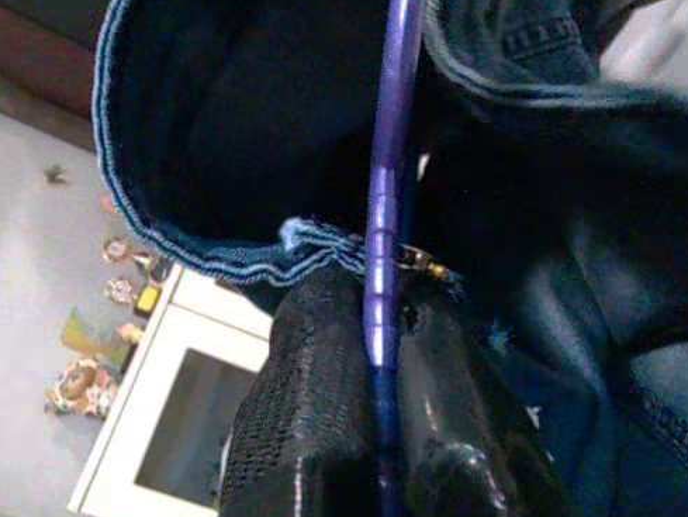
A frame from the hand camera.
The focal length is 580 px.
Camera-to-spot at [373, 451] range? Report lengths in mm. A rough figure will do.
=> 63
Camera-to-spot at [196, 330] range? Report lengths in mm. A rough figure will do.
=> 960
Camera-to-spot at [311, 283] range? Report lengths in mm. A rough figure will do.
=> 81
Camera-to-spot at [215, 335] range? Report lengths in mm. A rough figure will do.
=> 967
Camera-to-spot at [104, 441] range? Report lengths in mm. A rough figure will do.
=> 910
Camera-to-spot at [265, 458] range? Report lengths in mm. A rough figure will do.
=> 58
